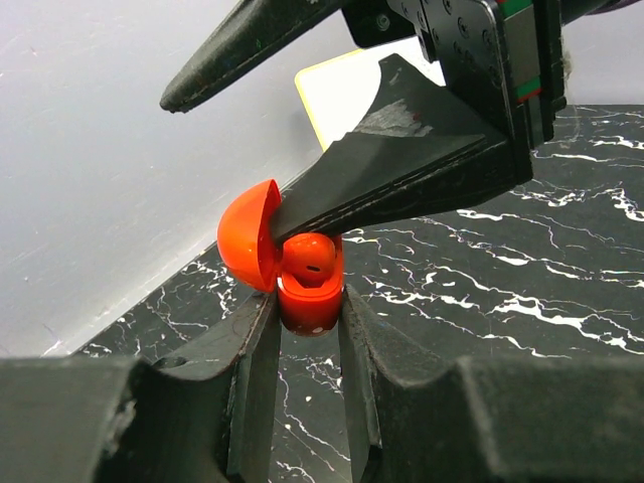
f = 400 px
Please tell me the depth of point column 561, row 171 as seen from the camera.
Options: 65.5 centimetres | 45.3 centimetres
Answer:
45.3 centimetres
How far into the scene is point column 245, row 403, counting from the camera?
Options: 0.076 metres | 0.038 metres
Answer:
0.076 metres
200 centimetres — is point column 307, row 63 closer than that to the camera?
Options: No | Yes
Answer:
Yes
